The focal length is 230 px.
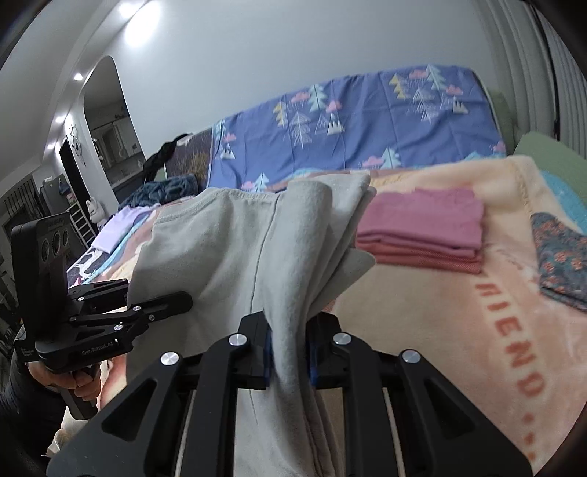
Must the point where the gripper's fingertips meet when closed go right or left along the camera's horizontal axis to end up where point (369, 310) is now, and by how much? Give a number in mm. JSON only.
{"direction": "right", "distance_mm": 84}

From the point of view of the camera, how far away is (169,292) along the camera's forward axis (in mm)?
166

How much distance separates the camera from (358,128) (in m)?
0.852

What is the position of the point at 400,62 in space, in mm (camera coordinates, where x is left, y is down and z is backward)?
(-541, -872, -763)

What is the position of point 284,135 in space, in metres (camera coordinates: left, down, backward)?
(0.033, -0.480, -0.990)

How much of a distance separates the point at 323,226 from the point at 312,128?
98.1 cm

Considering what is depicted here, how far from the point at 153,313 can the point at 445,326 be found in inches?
10.17

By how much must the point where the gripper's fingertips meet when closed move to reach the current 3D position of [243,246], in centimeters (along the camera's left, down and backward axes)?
(4.1, -2.9, -5.5)

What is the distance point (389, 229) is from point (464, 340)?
0.170 m

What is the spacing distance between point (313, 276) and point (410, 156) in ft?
2.919

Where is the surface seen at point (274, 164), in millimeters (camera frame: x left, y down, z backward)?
(78, -344, -1027)

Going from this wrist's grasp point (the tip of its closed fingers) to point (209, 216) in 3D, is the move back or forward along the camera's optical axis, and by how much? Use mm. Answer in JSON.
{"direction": "forward", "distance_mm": 69}

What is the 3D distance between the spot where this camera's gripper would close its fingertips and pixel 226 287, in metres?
0.072

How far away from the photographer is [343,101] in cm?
85.2

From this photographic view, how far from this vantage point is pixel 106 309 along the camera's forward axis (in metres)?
0.145

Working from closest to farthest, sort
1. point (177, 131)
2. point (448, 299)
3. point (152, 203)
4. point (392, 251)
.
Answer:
point (448, 299) → point (392, 251) → point (152, 203) → point (177, 131)

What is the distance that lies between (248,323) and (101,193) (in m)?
3.398

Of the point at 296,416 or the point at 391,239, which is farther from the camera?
the point at 391,239

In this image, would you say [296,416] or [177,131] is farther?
[177,131]

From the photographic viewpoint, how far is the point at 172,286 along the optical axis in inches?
6.61

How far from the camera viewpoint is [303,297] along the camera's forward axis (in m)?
0.085

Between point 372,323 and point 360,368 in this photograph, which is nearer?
point 360,368

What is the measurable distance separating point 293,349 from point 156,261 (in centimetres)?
15.4

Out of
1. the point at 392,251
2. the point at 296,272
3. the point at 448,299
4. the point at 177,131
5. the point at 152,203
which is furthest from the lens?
the point at 177,131

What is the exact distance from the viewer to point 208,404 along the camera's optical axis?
0.150 ft

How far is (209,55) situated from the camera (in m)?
1.001

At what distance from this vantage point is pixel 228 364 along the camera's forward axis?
65 mm
